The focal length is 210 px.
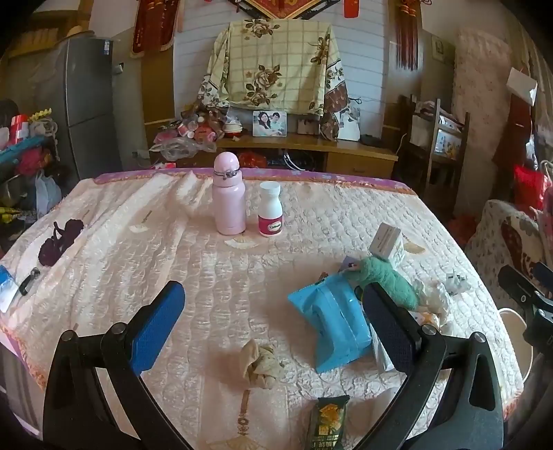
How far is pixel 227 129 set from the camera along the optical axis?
1.35 m

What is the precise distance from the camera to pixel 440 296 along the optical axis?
0.750ft

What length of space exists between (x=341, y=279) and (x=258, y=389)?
0.18m

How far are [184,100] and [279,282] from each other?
1690 millimetres

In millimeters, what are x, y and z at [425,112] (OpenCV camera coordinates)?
(1054, -788, 1037)

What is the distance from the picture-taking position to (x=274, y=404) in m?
0.18

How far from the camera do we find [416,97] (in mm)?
1228

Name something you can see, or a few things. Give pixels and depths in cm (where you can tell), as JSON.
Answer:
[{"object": "quilted bed", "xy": [207, 270], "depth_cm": 35.0}, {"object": "crumpled beige tissue", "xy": [261, 363], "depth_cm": 19.3}, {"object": "blue wipes pack", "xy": [332, 329], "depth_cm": 22.7}, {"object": "dark green snack wrapper", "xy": [328, 421]}, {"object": "white pill bottle", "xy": [270, 209], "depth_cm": 40.0}, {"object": "pink flask", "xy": [228, 197], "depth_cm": 38.4}]

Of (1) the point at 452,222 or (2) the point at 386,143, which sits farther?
(2) the point at 386,143

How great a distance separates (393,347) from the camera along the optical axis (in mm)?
68

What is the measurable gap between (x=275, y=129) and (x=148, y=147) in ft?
3.84

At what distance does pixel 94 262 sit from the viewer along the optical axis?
0.32 m

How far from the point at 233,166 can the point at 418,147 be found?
4.823ft

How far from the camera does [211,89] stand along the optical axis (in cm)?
119.4

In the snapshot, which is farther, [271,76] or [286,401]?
[271,76]

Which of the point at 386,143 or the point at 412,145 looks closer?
the point at 412,145

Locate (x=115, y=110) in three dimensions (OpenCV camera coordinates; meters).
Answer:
(-1.489, -1.093, 1.370)

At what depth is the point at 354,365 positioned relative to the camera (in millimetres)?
215
